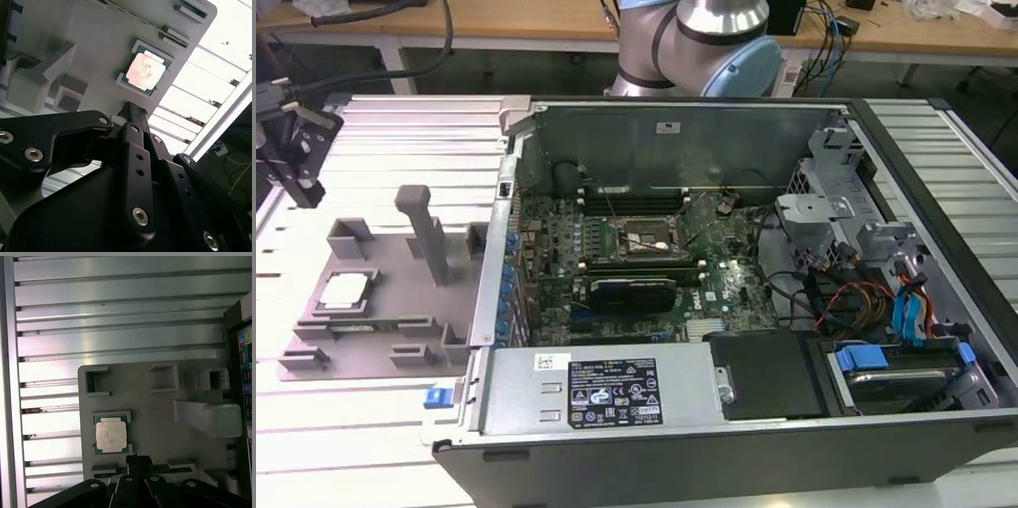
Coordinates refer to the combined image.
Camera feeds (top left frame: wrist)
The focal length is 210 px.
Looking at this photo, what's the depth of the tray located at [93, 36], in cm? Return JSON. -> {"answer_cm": 26.7}
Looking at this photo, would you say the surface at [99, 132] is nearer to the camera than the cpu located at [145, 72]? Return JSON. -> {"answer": true}
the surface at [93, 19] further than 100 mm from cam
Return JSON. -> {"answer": true}
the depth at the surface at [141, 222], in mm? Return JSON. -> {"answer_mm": 61}
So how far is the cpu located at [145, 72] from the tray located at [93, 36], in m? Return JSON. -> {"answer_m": 0.082}
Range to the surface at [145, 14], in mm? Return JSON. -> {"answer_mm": 253}
